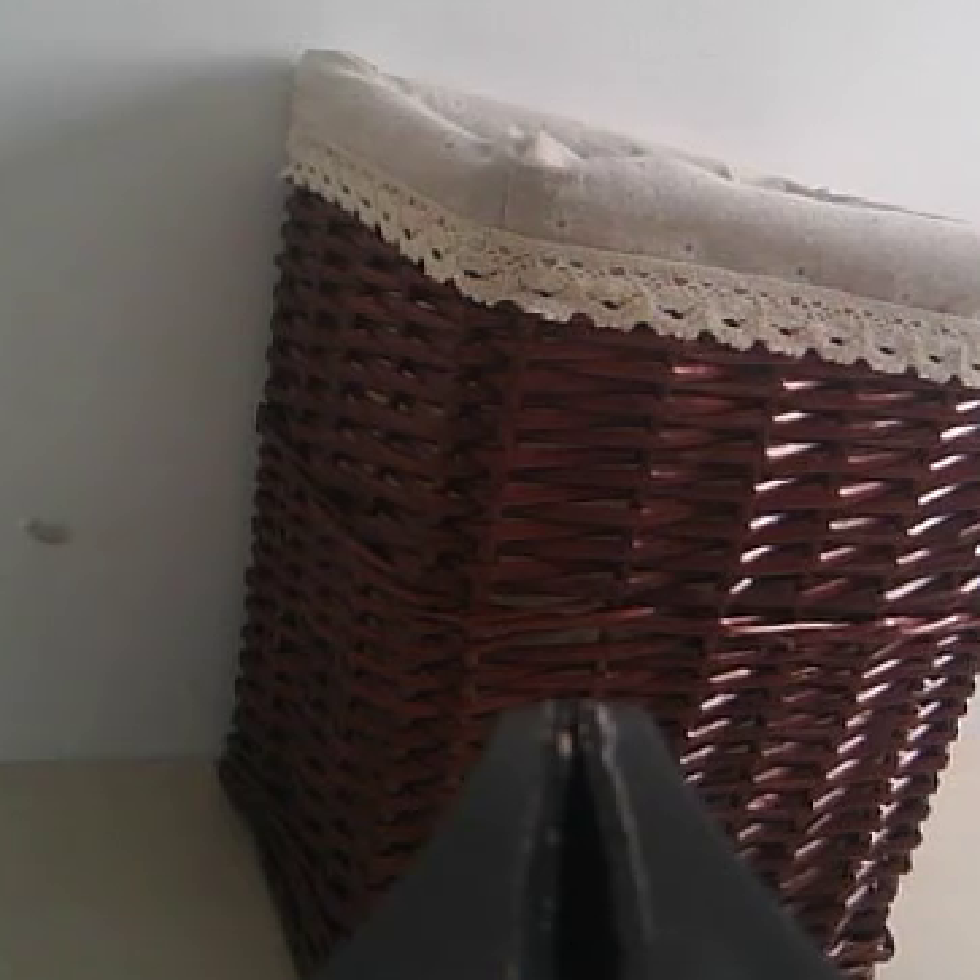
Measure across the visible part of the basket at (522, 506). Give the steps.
Real size ~ 32.8 cm
Edges: (256, 488), (949, 747)
Size in pixels = sqrt((949 - 256)**2 + (747 - 488)**2) = 740 px
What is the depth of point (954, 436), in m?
0.508
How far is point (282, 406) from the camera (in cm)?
59.0
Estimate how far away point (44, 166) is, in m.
0.563
